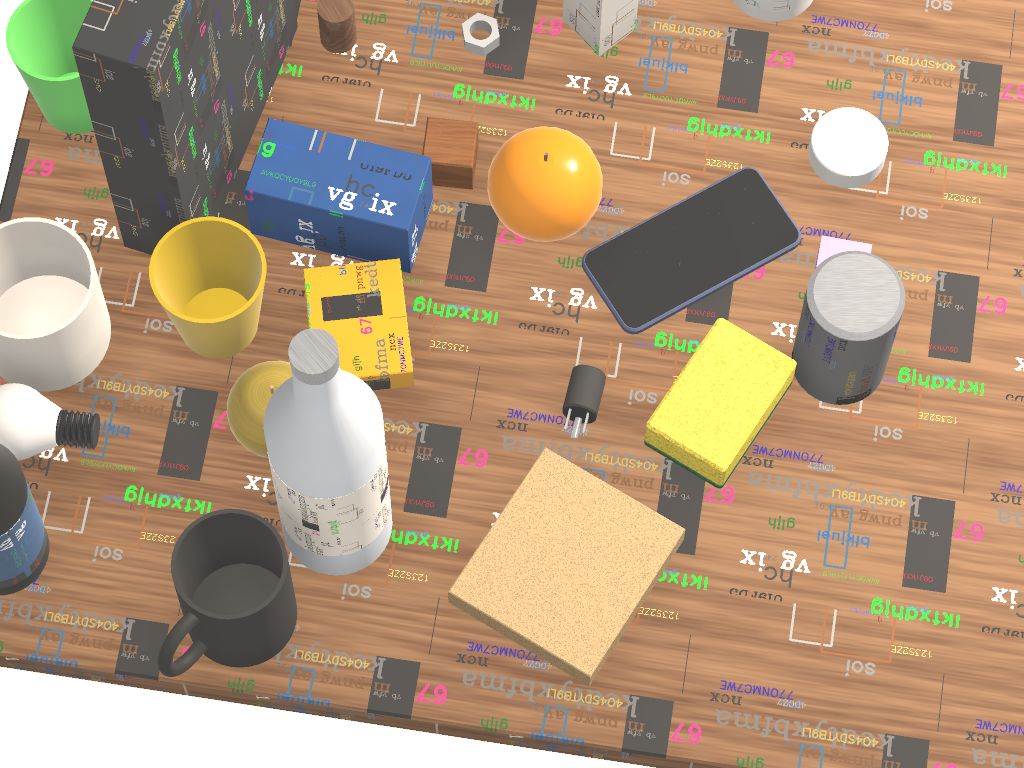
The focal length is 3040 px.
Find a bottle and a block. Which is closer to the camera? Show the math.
Bottle: at (328, 460), depth ≈ 190.1 cm
Block: at (452, 151), depth ≈ 216.7 cm
Comparison: 190.1 < 216.7
Closer: bottle
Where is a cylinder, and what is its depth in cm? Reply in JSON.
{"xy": [337, 25], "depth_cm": 220.1}
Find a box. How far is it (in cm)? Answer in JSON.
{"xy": [177, 101], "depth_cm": 197.7}
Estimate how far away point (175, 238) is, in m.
2.090
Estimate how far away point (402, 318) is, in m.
2.128
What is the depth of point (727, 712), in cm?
204.7
